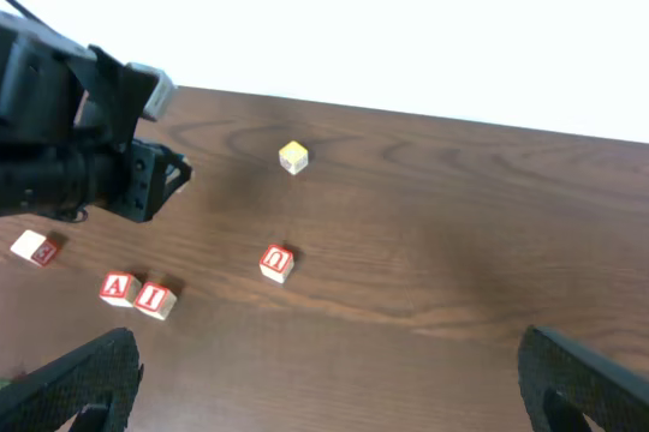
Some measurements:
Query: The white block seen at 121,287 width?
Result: 3.9cm
